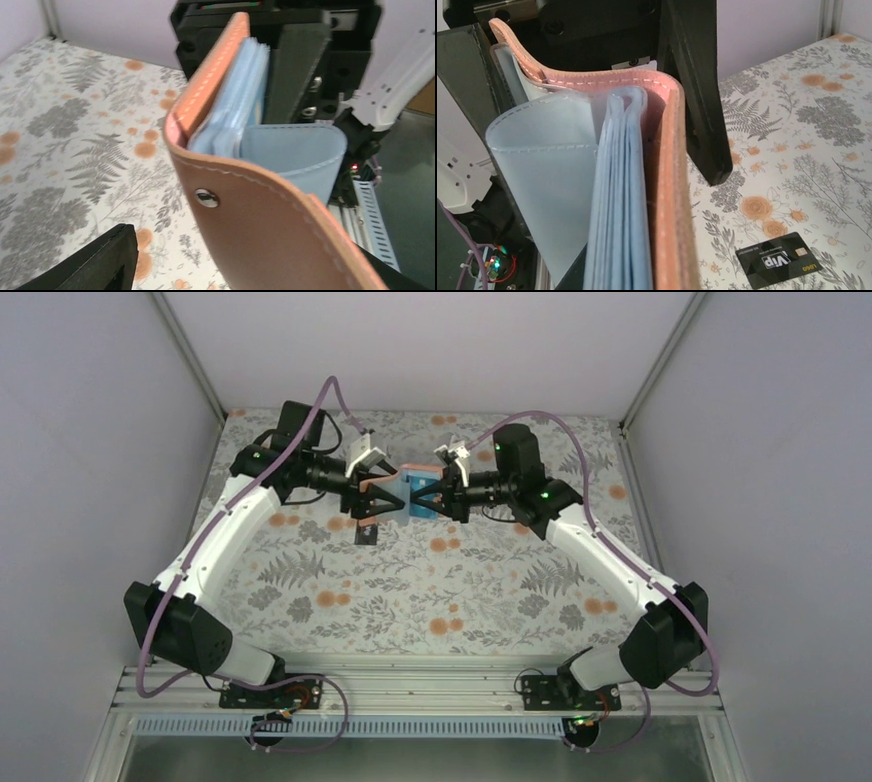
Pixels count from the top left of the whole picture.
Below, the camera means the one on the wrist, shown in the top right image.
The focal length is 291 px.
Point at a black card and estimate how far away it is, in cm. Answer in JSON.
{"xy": [776, 260], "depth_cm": 36.4}
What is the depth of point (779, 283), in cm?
34.5
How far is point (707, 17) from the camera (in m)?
0.107
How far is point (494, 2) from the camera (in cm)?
11.8
